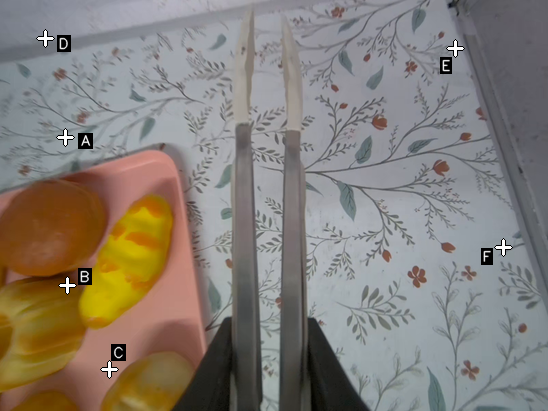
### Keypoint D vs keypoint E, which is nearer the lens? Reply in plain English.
Of keypoint D and keypoint E, nearest the camera position is keypoint E.

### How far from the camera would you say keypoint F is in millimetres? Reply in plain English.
Keypoint F sits 217 mm from the camera.

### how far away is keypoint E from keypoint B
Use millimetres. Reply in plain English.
The segment joining keypoint B and keypoint E has a length of 478 mm.

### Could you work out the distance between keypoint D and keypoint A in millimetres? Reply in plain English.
Measured point to point, keypoint D and keypoint A are 166 mm apart.

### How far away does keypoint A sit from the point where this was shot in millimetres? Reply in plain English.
From the viewpoint of this photo, keypoint A is 280 mm away.

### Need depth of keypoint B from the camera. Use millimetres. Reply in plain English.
Looking through the camera, keypoint B is about 231 mm away.

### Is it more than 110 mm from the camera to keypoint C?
yes

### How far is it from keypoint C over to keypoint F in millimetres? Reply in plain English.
As the crow flies, keypoint C to keypoint F is 390 mm.

